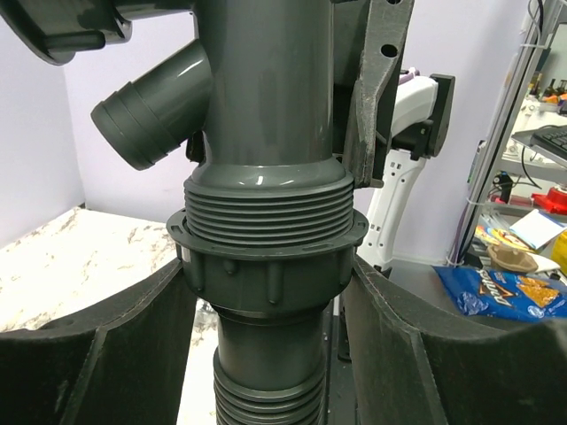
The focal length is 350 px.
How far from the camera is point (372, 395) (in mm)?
97

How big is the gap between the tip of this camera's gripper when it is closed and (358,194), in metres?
0.757

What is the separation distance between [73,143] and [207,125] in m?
1.014

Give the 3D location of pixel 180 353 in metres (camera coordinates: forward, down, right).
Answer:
(0.118, 0.047, -0.036)

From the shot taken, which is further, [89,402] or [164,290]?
[164,290]

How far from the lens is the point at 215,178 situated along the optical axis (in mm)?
102

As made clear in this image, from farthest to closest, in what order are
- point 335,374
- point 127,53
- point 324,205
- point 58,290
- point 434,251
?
point 434,251, point 127,53, point 58,290, point 335,374, point 324,205

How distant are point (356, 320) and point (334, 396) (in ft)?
1.566

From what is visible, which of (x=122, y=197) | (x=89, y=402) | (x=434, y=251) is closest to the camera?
(x=89, y=402)

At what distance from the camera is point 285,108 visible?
99 millimetres

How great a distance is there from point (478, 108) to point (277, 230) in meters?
0.810

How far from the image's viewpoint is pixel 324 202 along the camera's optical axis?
101 mm

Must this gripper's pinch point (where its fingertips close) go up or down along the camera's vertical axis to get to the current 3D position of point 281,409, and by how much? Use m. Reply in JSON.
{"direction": "down", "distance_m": 0.049}

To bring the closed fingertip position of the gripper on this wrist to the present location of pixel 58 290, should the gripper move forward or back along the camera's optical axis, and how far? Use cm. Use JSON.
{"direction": "forward", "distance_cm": 51.8}

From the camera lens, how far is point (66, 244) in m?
0.806

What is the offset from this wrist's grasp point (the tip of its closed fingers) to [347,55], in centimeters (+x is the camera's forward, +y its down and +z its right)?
(3.4, -10.5, 3.9)

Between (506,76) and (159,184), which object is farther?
(159,184)

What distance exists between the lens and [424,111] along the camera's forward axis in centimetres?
46.3

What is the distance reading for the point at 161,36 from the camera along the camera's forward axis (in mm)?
788

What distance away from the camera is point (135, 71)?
2.732ft

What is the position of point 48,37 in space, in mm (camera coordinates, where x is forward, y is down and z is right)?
(93, -48, -64)

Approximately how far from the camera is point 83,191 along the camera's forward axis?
1015mm

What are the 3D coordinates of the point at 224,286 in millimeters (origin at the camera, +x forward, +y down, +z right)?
(104, 21, -18)

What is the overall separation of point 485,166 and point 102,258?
2.898 ft

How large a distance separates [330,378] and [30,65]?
907 millimetres

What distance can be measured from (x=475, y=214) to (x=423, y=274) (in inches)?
7.37
